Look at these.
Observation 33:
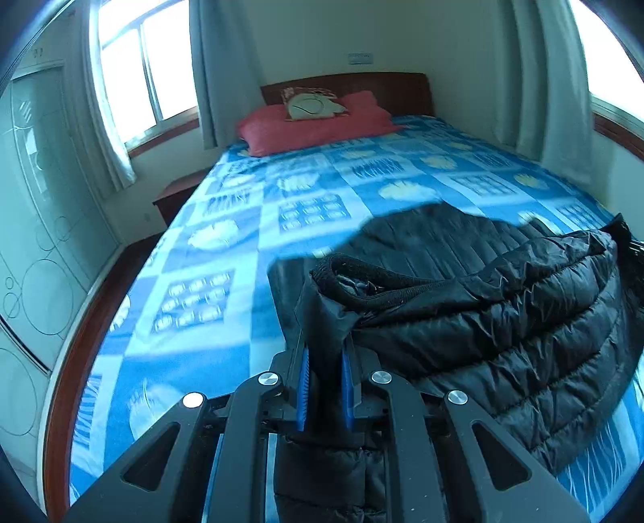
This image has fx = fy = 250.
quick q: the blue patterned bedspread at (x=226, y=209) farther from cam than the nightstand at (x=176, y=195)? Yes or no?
no
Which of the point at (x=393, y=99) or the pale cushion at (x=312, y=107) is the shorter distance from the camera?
the pale cushion at (x=312, y=107)
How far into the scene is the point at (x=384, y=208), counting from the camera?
0.523 m
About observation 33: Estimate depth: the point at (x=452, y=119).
1.215 m
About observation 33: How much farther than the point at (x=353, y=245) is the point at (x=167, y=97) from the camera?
0.814 m
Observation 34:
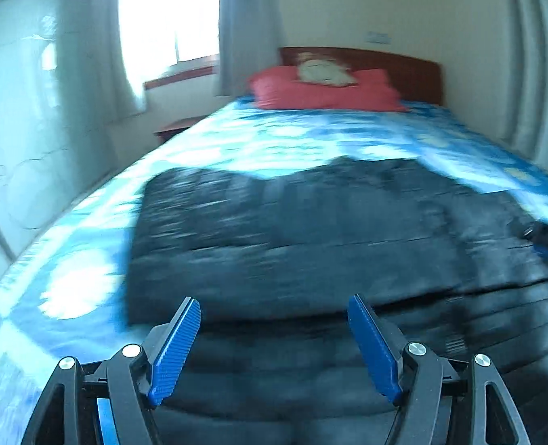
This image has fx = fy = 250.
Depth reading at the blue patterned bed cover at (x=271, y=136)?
0.717 m
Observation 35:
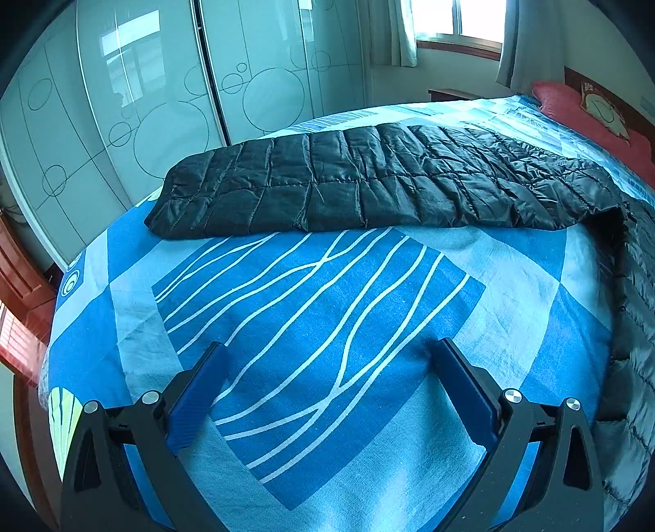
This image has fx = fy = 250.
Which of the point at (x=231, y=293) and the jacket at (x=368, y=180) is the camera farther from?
the jacket at (x=368, y=180)
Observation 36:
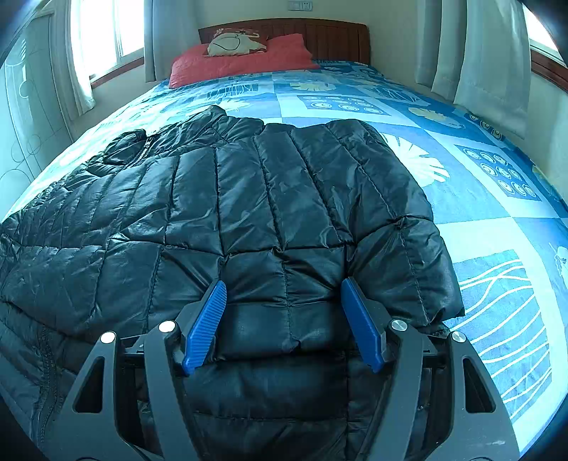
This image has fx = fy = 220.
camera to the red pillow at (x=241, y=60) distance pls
0.858 m
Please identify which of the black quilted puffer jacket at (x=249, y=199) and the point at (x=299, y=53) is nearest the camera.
the black quilted puffer jacket at (x=249, y=199)
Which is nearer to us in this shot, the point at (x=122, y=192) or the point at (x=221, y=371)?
the point at (x=221, y=371)
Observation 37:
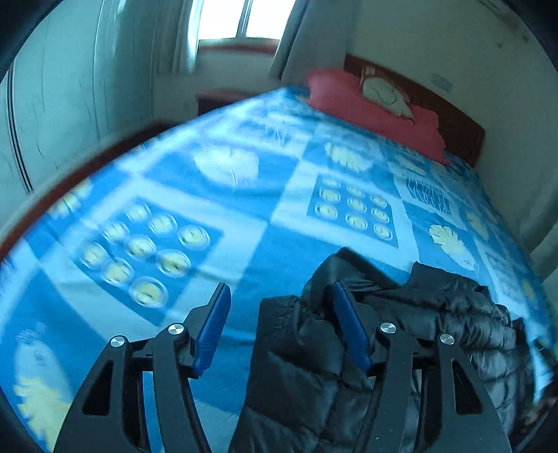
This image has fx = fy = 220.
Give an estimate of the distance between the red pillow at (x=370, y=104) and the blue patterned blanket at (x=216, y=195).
0.952 m
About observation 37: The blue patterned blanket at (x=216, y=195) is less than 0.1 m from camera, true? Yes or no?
no
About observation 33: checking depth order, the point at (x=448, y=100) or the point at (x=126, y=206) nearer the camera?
the point at (x=448, y=100)
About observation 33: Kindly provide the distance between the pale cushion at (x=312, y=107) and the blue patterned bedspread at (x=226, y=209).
0.832 m
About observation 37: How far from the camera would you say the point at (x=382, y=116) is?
0.839 m
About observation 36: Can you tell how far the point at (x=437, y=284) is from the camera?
0.088 m
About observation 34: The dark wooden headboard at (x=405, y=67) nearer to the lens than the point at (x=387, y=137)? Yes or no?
no
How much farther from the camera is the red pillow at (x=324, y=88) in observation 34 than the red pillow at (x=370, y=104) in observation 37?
0.320 m
